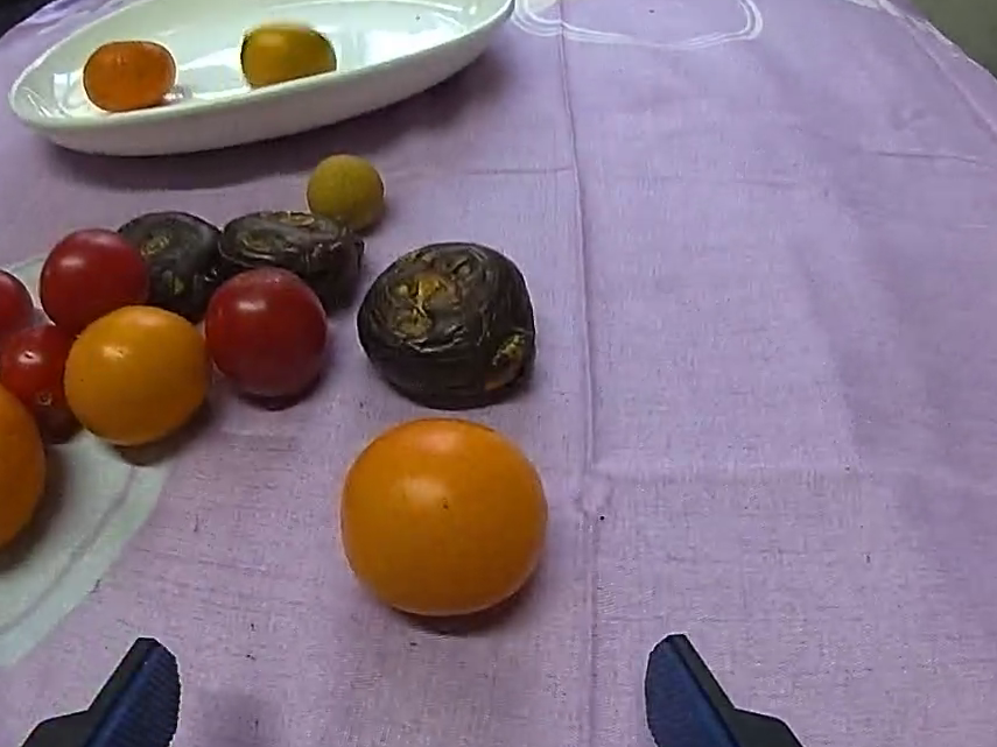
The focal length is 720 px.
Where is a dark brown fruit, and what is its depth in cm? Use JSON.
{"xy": [446, 323], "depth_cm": 16.6}
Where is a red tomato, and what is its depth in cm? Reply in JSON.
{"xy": [265, 323], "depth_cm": 16.6}
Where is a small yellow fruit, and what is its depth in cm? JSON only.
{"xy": [283, 49], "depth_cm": 27.4}
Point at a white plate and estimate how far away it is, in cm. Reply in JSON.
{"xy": [400, 18], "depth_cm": 35.0}
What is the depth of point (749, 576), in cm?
13.7
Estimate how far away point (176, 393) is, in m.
0.165
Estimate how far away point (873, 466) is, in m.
0.148
